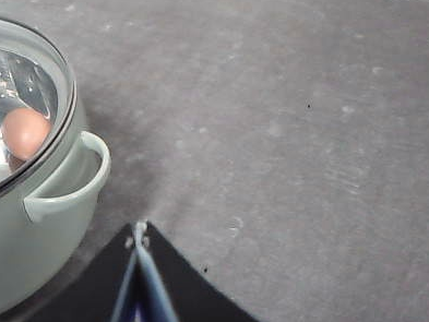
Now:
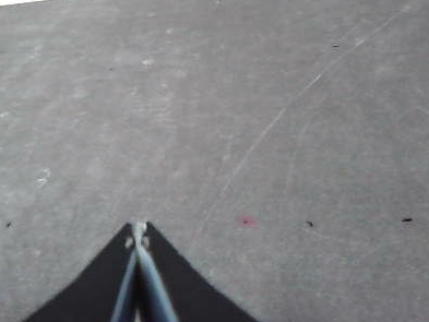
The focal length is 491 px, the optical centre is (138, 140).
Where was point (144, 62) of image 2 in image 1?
[344, 109]
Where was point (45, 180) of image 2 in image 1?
[237, 231]
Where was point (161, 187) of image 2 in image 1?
[343, 284]
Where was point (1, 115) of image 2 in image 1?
[200, 130]
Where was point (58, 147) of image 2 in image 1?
[251, 195]
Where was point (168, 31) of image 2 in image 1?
[374, 70]
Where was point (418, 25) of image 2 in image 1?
out of view
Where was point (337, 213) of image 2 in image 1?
out of view
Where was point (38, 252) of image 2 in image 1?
hidden
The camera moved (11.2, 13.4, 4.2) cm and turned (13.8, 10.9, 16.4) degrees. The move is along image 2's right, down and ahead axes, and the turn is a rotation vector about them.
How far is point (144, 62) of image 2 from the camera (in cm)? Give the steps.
In image 1: (344, 109)
Lens distortion: small
Without the rotation = (344, 109) rotated by (-13.8, -10.9, -16.4) degrees = (243, 184)
Disparity in y = 184 − 62 = 122 px
Pixels from centre = 184 − 140 = 44 px
Depth = (focal length × move down − pixels from centre × move ahead) / disparity = (491 × 13.4 − 44 × 4.2) / 122 = (6579.4 − 184.8) / 122 = 6394.6 / 122 = 52.4 cm
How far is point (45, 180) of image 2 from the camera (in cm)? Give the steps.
In image 1: (237, 231)
Lens distortion: small
Without the rotation = (237, 231) rotated by (-13.8, -10.9, -16.4) degrees = (187, 335)
Disparity in y = 335 − 180 = 155 px
Pixels from centre = 335 − 140 = 195 px
Depth = (focal length × move down − pixels from centre × move ahead) / disparity = (491 × 13.4 − 195 × 4.2) / 155 = (6579.4 − 819) / 155 = 5760.4 / 155 = 37.2 cm
